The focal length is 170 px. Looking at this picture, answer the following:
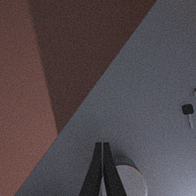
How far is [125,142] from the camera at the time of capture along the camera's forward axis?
0.369 metres

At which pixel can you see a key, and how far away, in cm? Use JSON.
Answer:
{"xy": [188, 112], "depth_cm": 36.7}

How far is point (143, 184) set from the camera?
251 mm

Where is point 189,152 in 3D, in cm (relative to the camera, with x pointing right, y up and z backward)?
(19.7, -11.7, -35.6)

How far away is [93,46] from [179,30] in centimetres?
96.5

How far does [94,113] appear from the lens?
1.263 feet

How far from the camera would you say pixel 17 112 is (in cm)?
126.7

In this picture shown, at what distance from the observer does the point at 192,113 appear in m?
0.369

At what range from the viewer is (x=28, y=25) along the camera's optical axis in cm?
138.1

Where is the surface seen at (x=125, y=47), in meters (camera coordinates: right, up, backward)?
(0.065, 0.116, -0.406)

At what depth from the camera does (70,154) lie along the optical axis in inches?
14.68

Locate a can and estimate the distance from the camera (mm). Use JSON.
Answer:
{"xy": [129, 182], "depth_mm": 252}

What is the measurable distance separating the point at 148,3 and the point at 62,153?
1.363 metres

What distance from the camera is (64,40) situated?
1338 mm
